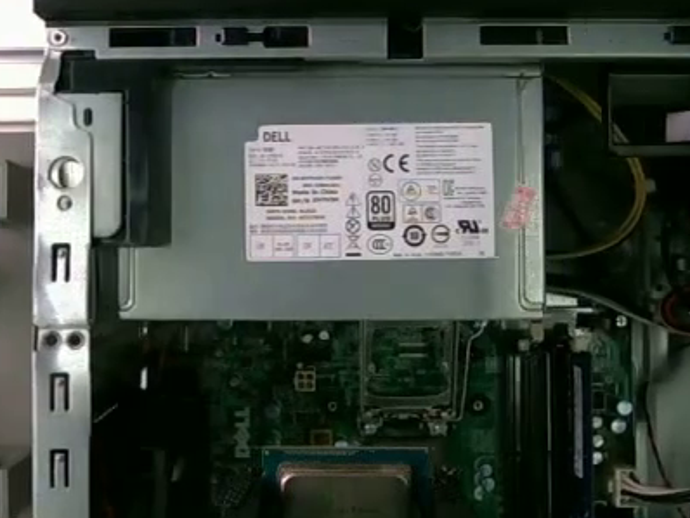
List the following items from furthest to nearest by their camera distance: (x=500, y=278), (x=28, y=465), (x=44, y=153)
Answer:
(x=28, y=465) → (x=500, y=278) → (x=44, y=153)

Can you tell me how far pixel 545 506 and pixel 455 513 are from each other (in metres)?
0.249

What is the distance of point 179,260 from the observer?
0.697 feet

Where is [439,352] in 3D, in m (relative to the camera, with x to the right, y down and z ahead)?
(0.048, 0.048, 0.360)

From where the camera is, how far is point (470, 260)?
0.217m

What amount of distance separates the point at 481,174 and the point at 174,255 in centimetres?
9.9

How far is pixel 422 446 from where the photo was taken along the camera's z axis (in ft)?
1.168

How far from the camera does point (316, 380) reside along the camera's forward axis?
1.168 feet

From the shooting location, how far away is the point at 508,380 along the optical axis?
0.358 m

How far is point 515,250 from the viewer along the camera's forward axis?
217mm

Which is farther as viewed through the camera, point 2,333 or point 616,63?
point 2,333

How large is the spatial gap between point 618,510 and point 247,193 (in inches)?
10.03

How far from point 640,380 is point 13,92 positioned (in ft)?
1.226

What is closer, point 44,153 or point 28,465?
point 44,153

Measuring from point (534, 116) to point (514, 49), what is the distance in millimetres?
23

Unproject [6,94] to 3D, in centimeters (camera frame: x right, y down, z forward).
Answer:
(-18.7, -9.1, 36.4)

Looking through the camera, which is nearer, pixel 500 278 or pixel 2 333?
pixel 500 278

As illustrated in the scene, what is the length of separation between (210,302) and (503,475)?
215mm

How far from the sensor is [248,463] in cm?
35.6

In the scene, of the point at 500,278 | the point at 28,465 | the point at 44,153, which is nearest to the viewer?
the point at 44,153

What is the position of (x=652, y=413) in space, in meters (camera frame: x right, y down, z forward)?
(0.163, 0.082, 0.375)

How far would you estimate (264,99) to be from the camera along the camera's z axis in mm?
213

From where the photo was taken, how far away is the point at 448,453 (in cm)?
35.9
